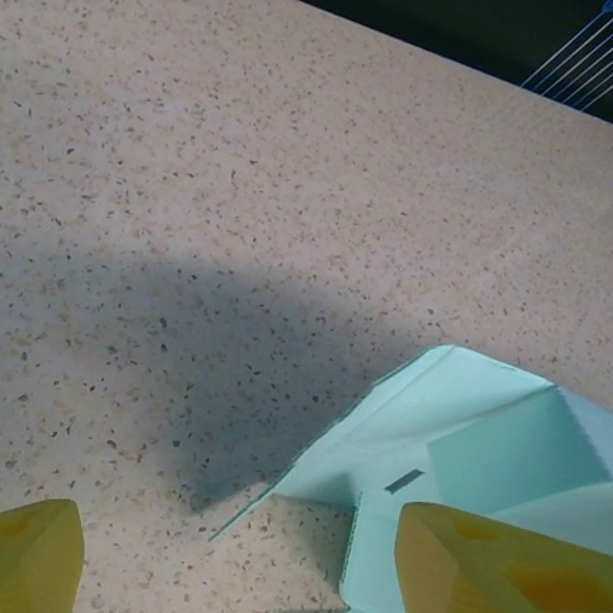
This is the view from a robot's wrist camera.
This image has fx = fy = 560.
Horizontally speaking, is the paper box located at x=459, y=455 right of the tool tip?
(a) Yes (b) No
a
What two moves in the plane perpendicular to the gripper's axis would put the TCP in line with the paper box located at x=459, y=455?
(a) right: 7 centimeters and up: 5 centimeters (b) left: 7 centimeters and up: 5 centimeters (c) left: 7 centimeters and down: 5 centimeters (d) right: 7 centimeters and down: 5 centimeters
d
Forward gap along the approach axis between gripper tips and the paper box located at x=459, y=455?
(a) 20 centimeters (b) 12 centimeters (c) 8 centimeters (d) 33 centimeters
c
